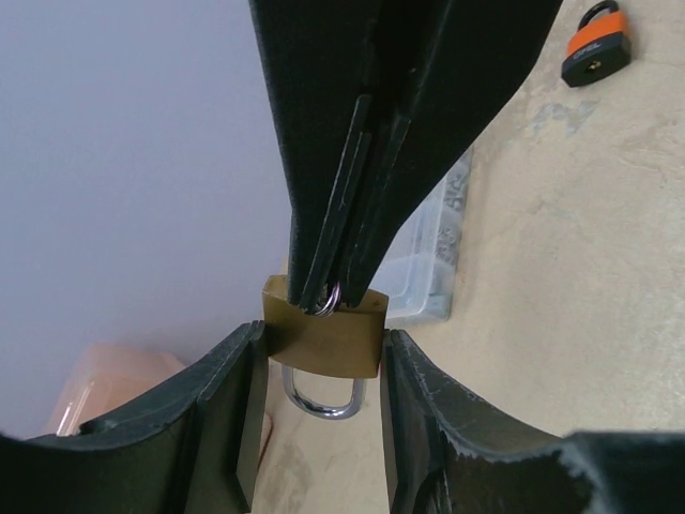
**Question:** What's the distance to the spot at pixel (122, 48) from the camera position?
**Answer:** Approximately 60.2 centimetres.

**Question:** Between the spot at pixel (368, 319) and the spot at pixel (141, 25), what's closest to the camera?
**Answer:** The spot at pixel (368, 319).

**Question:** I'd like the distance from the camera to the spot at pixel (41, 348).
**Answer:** Approximately 58.8 centimetres.

